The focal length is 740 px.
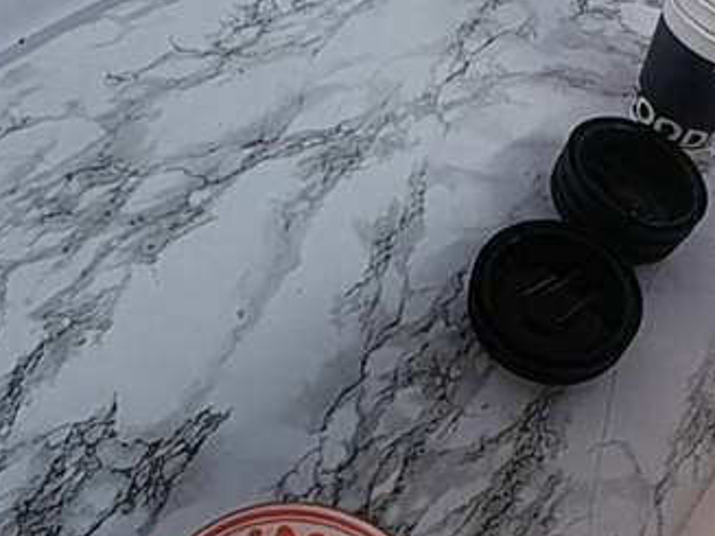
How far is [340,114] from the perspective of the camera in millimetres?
472

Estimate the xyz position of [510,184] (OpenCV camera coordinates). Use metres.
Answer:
(0.094, -0.052, 0.449)

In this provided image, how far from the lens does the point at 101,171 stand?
431 millimetres

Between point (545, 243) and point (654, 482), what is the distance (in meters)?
0.14

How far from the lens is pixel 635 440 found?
355mm

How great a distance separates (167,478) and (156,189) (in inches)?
6.94

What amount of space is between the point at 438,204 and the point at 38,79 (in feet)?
0.95

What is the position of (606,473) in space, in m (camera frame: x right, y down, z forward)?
(0.124, 0.102, 0.343)

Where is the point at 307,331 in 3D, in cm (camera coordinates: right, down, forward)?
(-2.6, 3.2, 37.8)

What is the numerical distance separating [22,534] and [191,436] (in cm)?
9.5

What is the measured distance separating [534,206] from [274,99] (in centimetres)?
18.1

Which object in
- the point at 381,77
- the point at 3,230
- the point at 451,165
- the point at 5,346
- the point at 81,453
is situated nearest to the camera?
the point at 81,453

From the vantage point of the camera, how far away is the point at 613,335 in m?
0.36

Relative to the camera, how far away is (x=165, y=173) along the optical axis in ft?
1.42

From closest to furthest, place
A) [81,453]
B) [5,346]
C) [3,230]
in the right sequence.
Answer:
[81,453]
[5,346]
[3,230]

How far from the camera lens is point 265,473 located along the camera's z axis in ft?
1.09

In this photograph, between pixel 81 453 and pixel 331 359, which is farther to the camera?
pixel 331 359

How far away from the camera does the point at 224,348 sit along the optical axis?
36.9 cm

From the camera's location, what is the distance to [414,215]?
1.405ft

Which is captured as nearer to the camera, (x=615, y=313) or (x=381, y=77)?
(x=615, y=313)

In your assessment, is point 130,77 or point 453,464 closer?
point 453,464

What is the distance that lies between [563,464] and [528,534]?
0.04m

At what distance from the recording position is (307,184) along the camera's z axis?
1.429 ft
